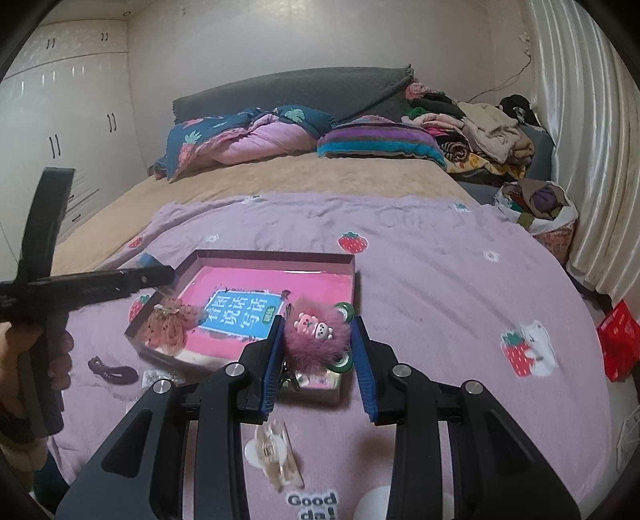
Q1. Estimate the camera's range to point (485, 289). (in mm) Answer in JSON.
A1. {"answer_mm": 322}

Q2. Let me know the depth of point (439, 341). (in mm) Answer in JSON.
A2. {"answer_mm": 267}

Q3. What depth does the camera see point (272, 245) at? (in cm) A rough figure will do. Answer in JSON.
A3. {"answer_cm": 48}

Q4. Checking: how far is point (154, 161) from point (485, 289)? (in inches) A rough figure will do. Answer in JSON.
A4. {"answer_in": 123}

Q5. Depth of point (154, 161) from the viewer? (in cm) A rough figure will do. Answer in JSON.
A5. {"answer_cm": 221}

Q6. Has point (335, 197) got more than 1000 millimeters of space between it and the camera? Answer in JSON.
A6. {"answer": false}

